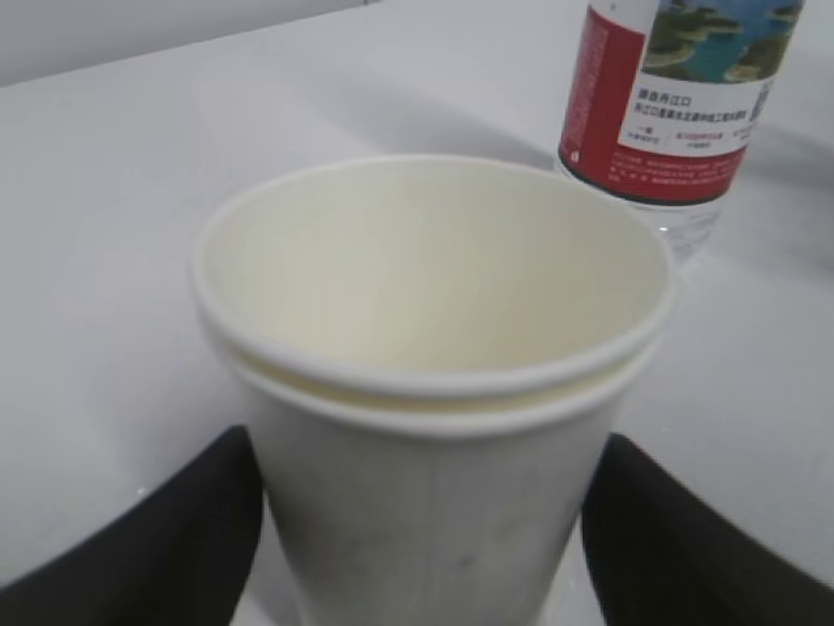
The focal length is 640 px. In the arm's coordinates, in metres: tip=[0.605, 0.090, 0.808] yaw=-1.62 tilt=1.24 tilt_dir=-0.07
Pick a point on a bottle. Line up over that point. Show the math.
Bottle: at (675, 74)
Where the gripper would land: (412, 574)
Error right in the image ≈ 0.064 m
Error up in the image ≈ 0.099 m
Image right, in the arm's axes = (cos(yaw), sin(yaw)) = (cos(-1.62), sin(-1.62)) = (-0.049, -0.999)
Image up, in the arm's axes = (-sin(yaw), cos(yaw)) = (0.999, -0.049)
Move = error right × image right + error up × image up = 0.064 × (-0.049, -0.999) + 0.099 × (0.999, -0.049) = (0.096, -0.069) m
Target = tip + move = (0.605, 0.090) + (0.096, -0.069) = (0.701, 0.021) m
Length of the move = √(0.096² + (-0.069)²) = 0.118 m
Lined up to begin with (within 0.02 m)? 0.118 ≥ 0.02, so no
